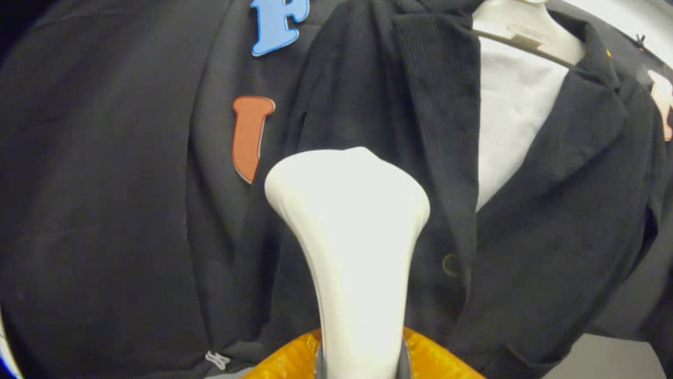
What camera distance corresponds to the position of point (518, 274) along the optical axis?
0.179 m

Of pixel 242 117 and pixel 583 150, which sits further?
pixel 242 117

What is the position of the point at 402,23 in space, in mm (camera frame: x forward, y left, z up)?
(192, -50, 168)

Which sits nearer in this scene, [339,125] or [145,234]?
[339,125]

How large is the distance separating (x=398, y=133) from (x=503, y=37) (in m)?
0.156

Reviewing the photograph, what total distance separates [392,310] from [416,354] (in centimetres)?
2.7

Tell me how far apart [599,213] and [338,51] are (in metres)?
0.291

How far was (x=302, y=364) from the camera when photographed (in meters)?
0.092

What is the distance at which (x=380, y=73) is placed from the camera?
214 millimetres

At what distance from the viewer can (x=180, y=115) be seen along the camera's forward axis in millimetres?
756

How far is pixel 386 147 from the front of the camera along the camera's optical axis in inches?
8.51

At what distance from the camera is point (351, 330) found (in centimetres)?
10.2

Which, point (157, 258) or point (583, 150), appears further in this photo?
point (157, 258)

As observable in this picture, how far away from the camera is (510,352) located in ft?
0.581

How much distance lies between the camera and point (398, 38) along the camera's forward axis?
19.5 cm

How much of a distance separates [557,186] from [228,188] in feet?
2.868

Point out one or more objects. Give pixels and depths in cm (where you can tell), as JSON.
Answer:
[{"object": "white shirt", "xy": [509, 112], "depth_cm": 19.0}, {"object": "black jacket", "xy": [539, 232], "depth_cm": 17.1}, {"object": "white hanger", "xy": [526, 22]}, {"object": "white garment steamer", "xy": [351, 250], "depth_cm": 12.1}]

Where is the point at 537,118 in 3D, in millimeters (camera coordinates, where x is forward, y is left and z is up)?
(180, -166, 76)
